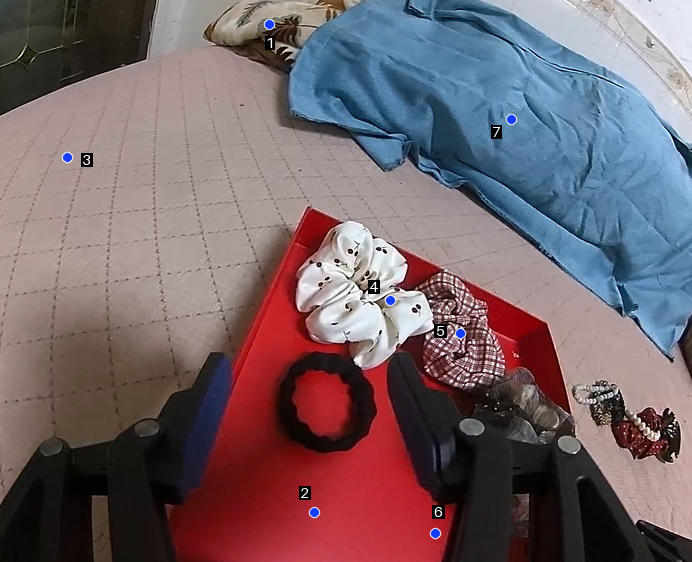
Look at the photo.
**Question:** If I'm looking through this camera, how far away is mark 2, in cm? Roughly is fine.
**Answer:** 13

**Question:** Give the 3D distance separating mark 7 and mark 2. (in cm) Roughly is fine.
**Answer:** 54

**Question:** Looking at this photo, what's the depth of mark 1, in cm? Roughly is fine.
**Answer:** 47

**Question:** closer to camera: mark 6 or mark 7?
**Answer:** mark 6

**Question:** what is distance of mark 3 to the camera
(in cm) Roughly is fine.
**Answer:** 22

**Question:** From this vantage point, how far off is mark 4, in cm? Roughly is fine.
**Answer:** 21

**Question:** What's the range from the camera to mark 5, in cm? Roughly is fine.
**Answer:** 22

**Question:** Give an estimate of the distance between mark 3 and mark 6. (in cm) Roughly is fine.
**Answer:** 40

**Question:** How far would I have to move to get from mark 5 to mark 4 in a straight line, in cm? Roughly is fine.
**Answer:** 5

